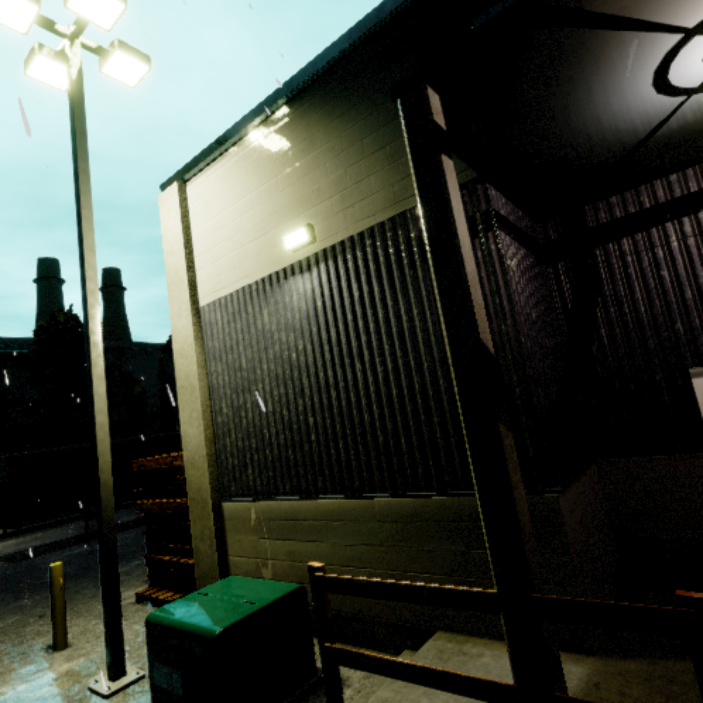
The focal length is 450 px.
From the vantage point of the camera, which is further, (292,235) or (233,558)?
(233,558)

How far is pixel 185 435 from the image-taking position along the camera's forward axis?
813cm

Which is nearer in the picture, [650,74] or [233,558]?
[650,74]

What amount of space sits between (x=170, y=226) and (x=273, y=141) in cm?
283

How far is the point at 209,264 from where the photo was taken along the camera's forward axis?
813 cm

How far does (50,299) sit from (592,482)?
62129 mm

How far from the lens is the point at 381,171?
5.91 metres

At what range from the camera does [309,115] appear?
264 inches

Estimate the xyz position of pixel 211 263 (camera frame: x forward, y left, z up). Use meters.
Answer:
(8.10, 2.57, 1.61)

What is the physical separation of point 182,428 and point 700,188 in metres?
8.47

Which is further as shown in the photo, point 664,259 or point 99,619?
point 99,619

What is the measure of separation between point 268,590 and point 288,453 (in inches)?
76.9

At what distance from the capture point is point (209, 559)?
7.63 m

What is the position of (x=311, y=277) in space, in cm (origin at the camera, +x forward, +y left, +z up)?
(662, 61, 110)

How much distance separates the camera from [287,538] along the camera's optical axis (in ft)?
22.3

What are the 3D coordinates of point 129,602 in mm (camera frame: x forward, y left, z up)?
(9184, 4570, -5107)

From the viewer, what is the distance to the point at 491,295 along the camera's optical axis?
16.4 ft

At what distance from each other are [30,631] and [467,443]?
32.0 feet

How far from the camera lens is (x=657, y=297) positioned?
579cm

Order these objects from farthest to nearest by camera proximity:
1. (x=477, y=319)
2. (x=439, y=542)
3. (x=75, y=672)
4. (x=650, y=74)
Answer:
(x=75, y=672)
(x=439, y=542)
(x=650, y=74)
(x=477, y=319)

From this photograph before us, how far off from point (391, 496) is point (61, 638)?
243 inches

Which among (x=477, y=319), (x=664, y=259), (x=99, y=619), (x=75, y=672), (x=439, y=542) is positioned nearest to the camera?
(x=477, y=319)

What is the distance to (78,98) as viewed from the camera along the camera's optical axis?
715 centimetres
